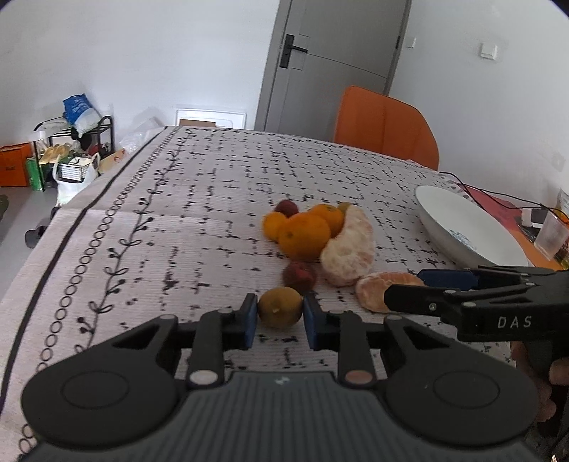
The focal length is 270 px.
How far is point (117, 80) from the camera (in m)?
1.27
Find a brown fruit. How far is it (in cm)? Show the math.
Position in the image: (280, 312)
Edge pixels: (278, 329), (281, 286)
Apparent span = sqrt((281 - 278)^2 + (329 - 286)^2) = 43 px
Physical span ≈ 2.4 cm
Distance from the camera = focal length * physical span / apparent span = 270 * 2.4 / 43 = 15.1 cm
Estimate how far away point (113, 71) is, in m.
1.22
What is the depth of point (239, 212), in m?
0.26
